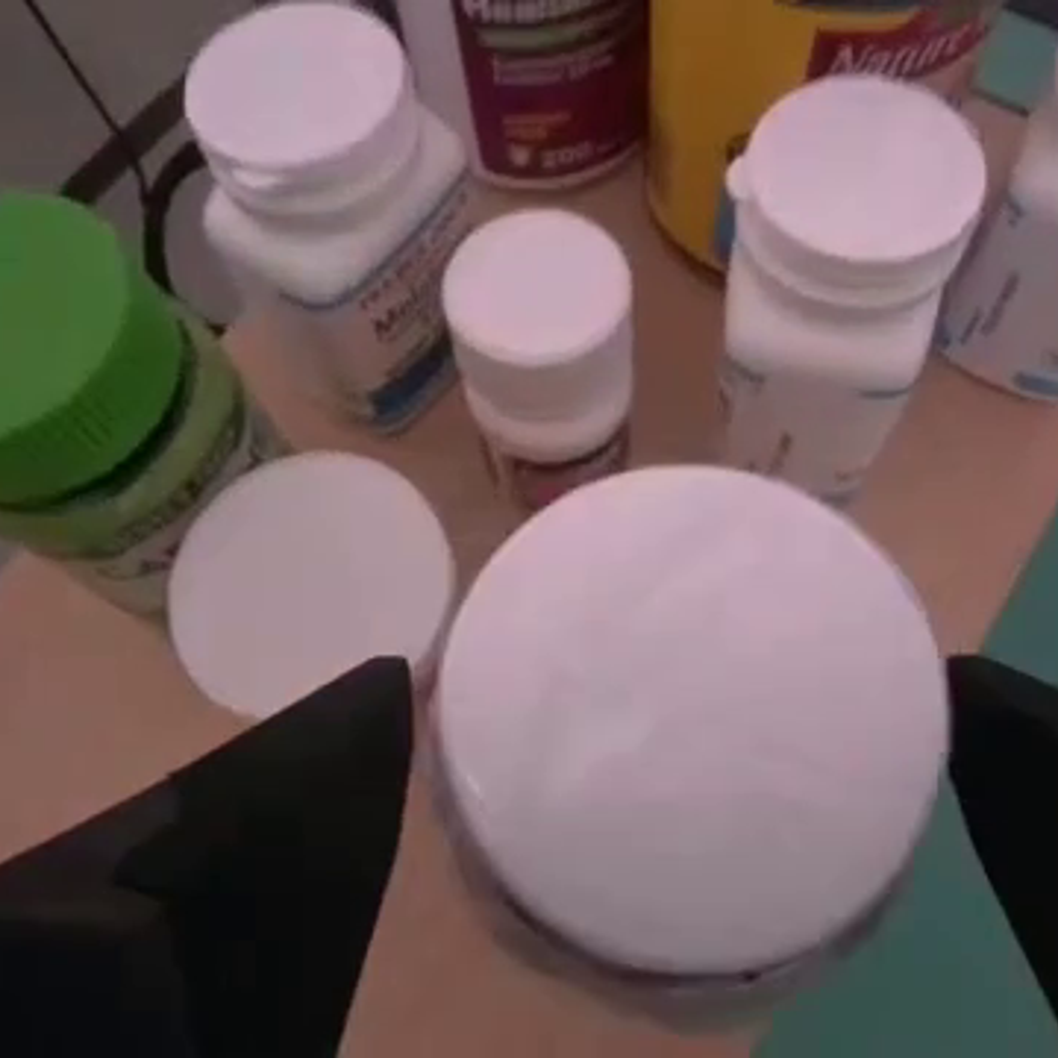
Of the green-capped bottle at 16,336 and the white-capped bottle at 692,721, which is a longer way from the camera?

the green-capped bottle

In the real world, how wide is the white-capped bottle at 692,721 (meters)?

0.046 meters

